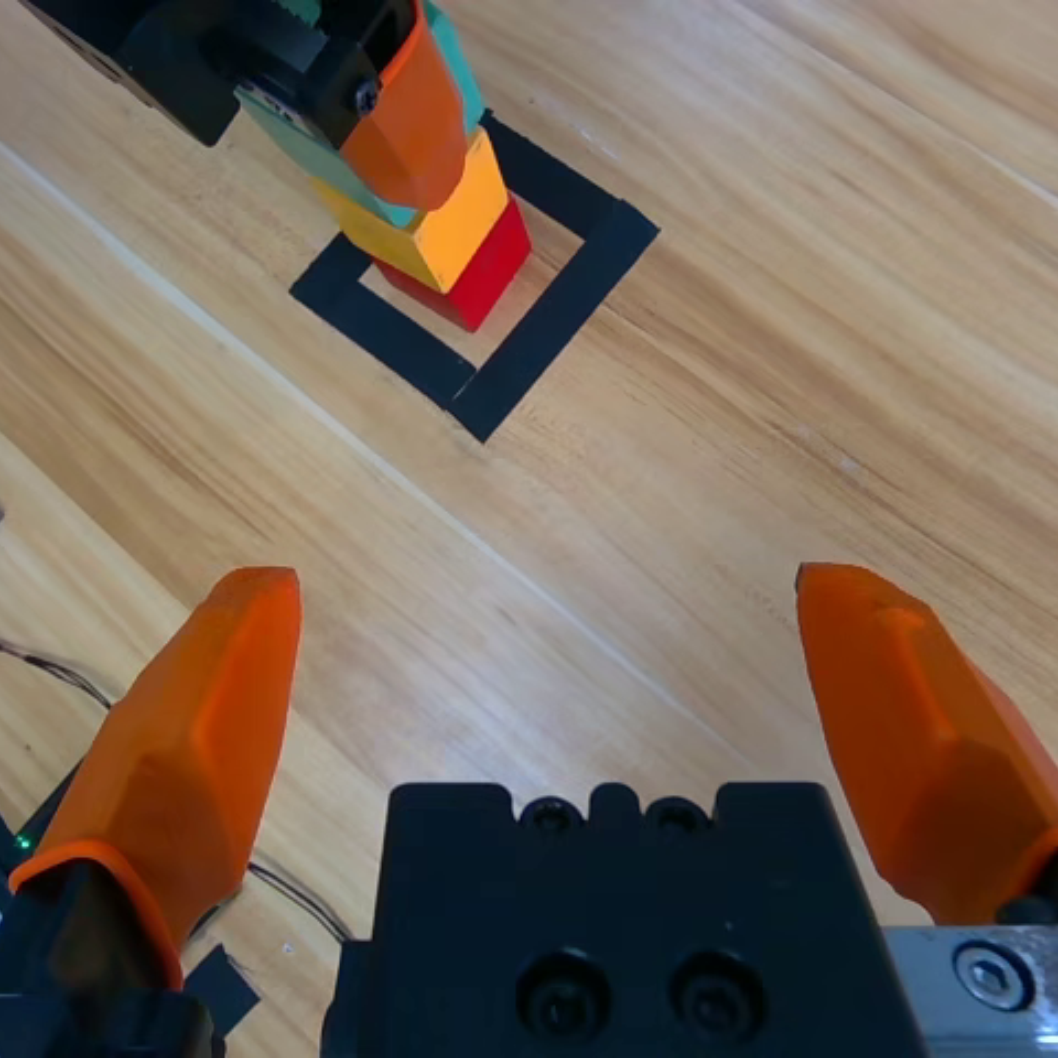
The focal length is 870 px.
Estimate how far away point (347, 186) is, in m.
0.22
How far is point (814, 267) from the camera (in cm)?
30.6
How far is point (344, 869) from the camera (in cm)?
30.7
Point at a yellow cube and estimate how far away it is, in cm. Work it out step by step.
Location: (444, 236)
Opposite edges: (357, 245), (508, 194)
Size in pixels = √((508 - 357)² + (245 - 194)²) = 159 px
True size ≈ 5.1 cm
Depth = focal length × true size / size in pixels = 870 × 5.1 / 159 = 27.9 cm
